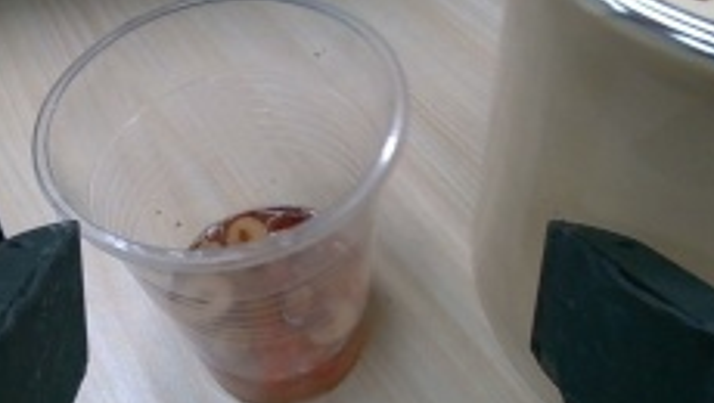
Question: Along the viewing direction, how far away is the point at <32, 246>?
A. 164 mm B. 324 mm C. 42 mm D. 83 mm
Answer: D.

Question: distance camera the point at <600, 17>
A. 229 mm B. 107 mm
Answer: B.

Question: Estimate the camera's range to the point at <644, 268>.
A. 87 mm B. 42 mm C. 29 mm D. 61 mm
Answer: A.

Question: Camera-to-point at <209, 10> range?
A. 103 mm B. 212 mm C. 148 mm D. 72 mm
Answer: C.

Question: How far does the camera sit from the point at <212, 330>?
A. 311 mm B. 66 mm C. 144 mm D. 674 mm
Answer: C.

